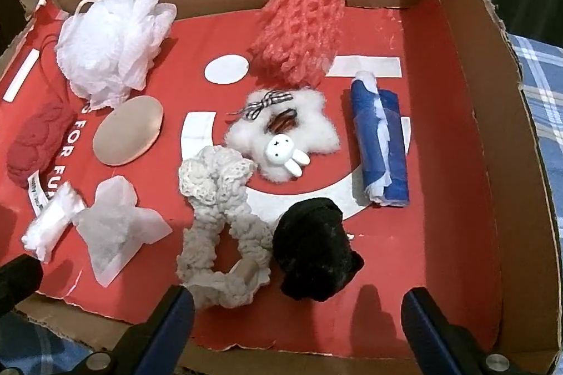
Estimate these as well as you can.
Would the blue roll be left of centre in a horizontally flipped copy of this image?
yes
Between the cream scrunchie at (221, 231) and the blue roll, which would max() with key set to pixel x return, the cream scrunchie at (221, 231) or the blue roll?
the blue roll
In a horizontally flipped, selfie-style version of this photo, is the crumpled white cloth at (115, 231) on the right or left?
right
